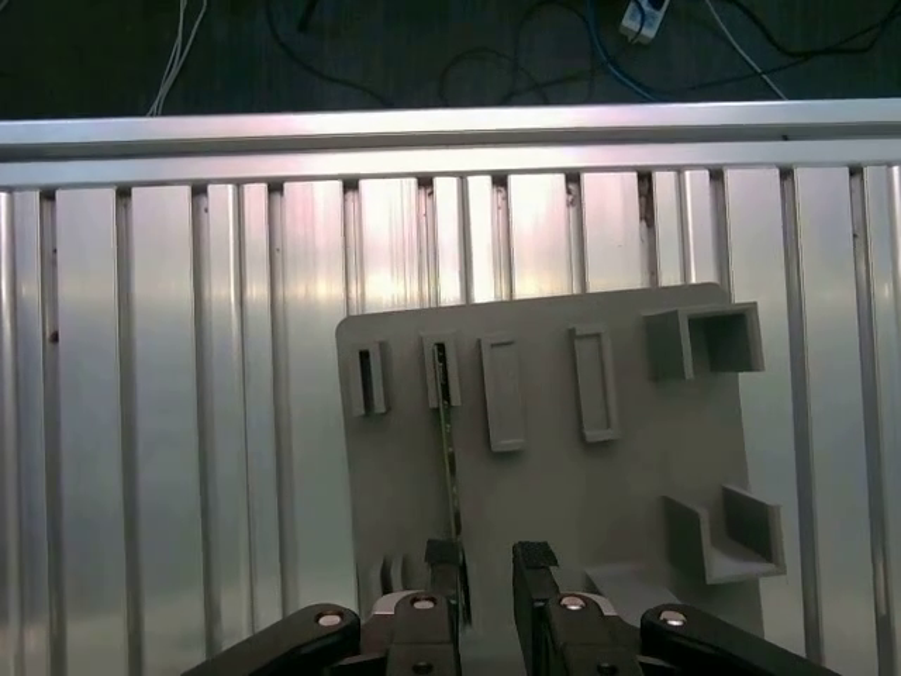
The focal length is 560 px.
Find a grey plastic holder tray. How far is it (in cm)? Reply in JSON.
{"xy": [599, 442], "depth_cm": 28.8}
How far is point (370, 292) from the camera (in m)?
0.294
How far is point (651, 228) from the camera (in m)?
0.307
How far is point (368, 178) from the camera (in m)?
0.299
